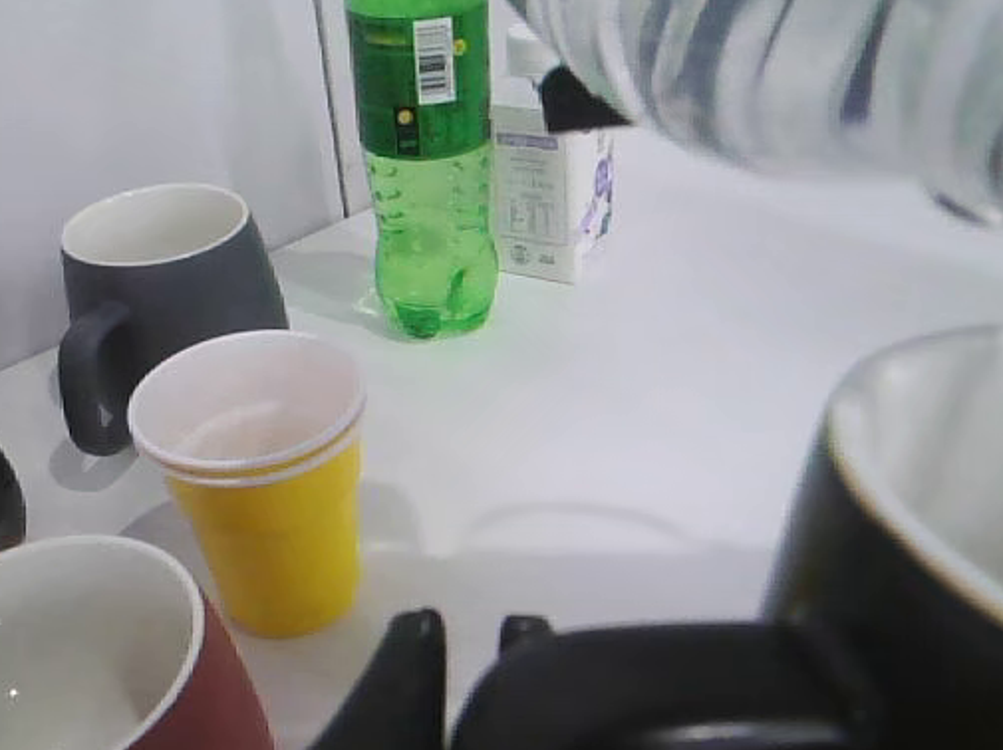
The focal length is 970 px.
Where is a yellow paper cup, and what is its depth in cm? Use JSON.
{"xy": [259, 487], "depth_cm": 27.8}
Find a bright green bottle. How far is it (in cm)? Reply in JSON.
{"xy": [429, 169], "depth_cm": 43.0}
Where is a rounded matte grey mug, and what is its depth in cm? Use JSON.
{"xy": [165, 300], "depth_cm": 38.2}
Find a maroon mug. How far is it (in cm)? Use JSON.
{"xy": [32, 743], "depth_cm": 25.5}
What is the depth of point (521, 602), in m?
0.333
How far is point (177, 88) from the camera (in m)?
0.489
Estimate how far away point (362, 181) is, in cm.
60.0
